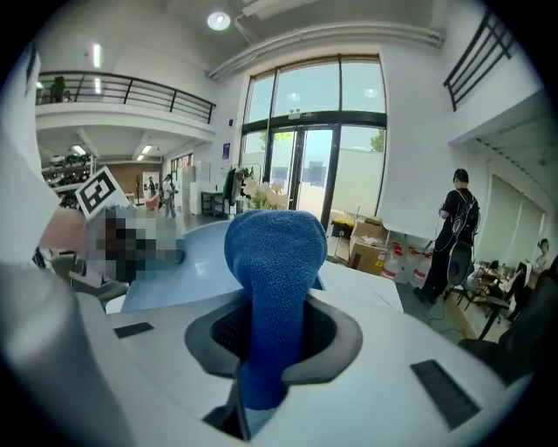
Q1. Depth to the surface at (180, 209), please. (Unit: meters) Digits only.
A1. 4.587

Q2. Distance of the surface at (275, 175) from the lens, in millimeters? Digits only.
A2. 3093

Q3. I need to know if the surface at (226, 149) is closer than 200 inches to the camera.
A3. Yes

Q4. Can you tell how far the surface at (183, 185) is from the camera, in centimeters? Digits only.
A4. 403.7

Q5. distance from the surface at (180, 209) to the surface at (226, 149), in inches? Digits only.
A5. 123.6

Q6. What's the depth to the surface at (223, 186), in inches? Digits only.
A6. 129.9

